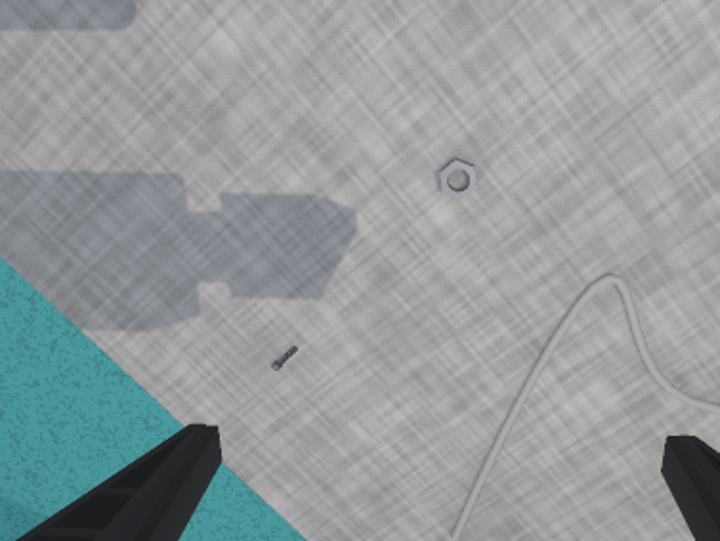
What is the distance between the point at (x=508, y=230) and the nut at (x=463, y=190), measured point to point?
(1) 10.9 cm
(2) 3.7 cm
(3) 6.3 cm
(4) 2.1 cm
2
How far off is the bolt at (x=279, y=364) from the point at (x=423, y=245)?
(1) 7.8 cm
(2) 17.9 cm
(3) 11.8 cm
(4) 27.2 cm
3
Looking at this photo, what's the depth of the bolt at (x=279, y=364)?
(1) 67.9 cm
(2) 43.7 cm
2
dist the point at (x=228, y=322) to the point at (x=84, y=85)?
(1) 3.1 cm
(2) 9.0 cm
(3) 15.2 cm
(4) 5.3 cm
3
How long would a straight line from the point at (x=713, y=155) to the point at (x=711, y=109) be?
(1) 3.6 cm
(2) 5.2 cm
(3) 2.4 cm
3
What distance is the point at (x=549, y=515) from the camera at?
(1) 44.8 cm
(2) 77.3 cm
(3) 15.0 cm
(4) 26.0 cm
1
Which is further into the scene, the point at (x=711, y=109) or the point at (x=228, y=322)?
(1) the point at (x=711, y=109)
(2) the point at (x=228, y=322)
2
